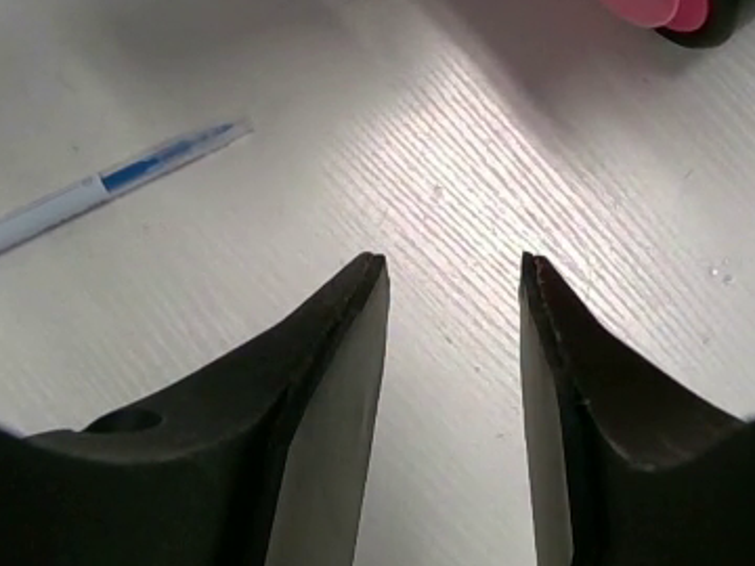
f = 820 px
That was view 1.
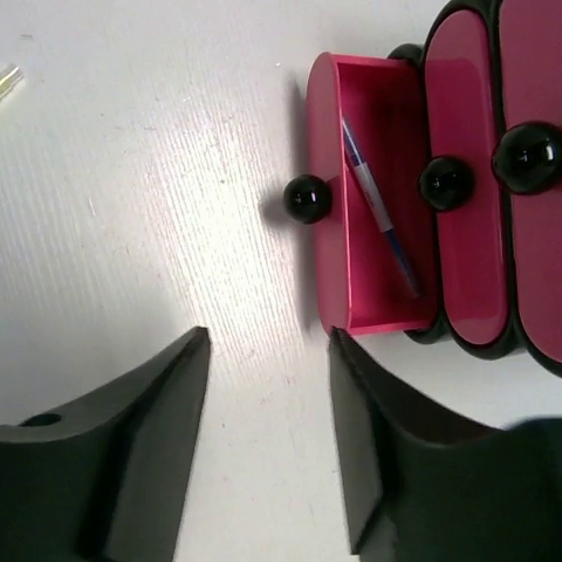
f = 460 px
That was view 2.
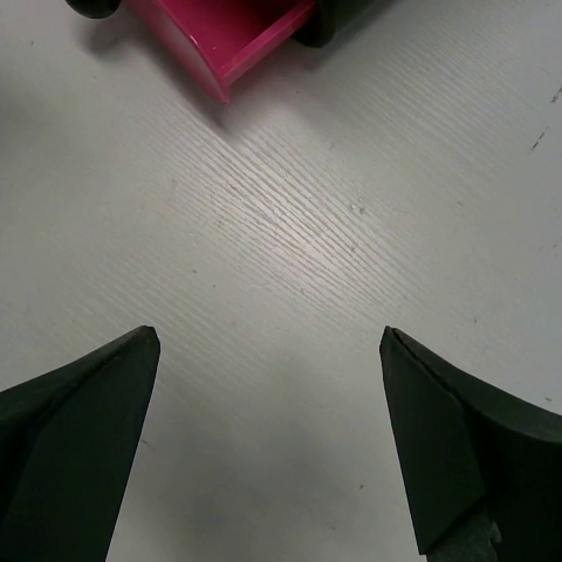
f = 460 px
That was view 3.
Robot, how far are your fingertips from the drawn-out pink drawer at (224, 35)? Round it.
19 cm

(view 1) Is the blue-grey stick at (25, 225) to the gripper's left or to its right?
left

